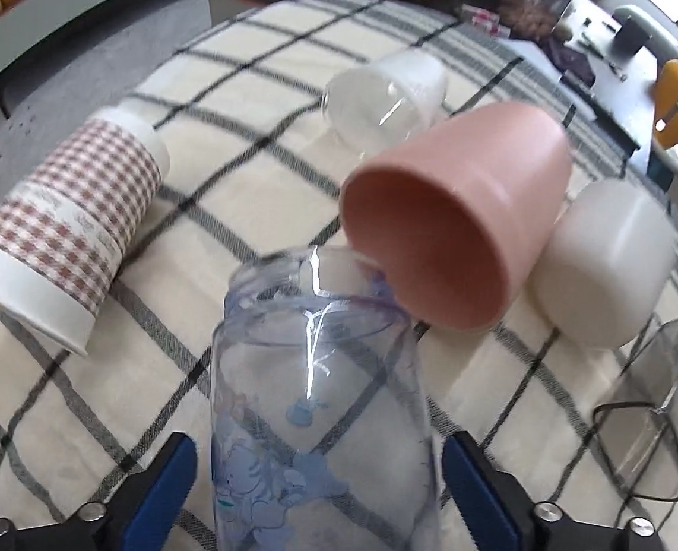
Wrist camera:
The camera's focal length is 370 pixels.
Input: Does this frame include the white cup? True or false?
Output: True
